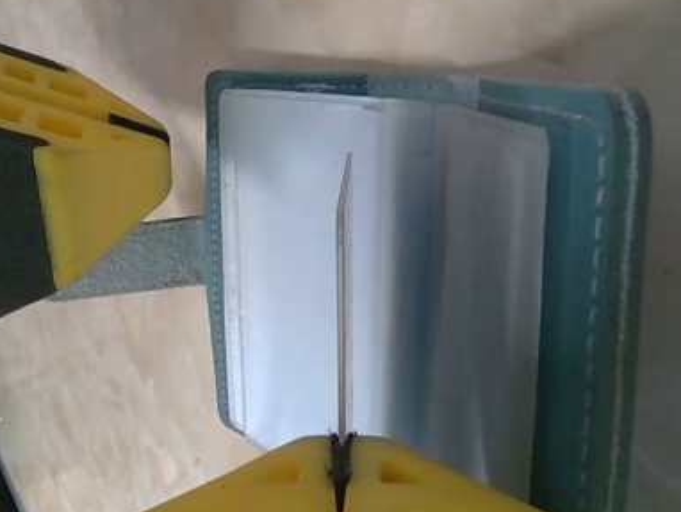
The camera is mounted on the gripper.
Q1. The spot at (250, 500) or the spot at (608, 63), which one's closer?
A1. The spot at (250, 500)

Q2. For this image, determine the depth of the spot at (665, 475). (in cm)
A2. 11.8 cm

Q3. the depth at the spot at (286, 388) in cm?
A3. 17.6 cm

Q4. The spot at (426, 200) is how far from the camera in cm?
A4. 13.5 cm

Q5. The spot at (466, 9) is how far from the camera in cm?
A5. 13.2 cm

Q6. how far is it the spot at (466, 9) to the spot at (608, 63)
(in cm)
A6. 3.1 cm

